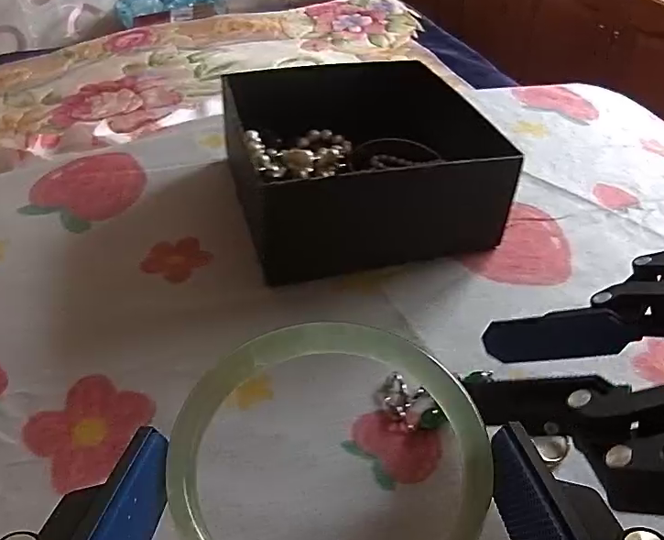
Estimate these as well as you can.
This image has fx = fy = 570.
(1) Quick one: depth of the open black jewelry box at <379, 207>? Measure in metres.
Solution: About 0.247 m
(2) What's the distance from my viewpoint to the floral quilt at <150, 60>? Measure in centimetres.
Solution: About 118.0 cm
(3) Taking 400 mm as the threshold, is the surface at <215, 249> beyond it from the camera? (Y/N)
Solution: N
